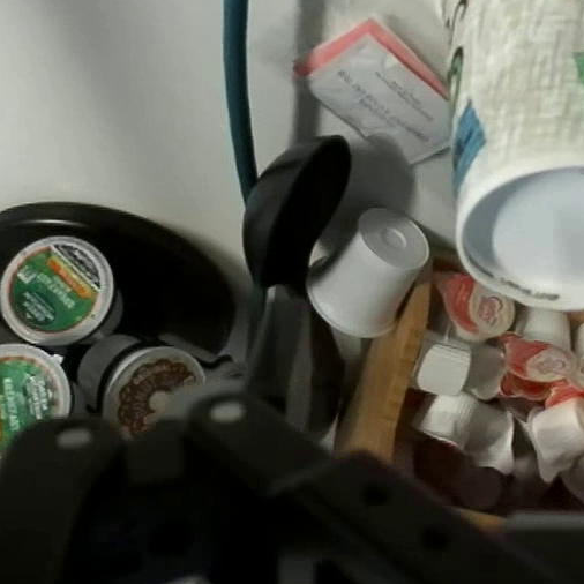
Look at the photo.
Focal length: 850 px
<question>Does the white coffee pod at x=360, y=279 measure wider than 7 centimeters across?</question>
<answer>no</answer>
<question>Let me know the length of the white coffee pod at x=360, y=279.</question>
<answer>About 2.4 inches, I think.</answer>
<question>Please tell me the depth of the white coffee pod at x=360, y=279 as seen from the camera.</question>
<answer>The camera is 15.1 inches from the white coffee pod at x=360, y=279.</answer>
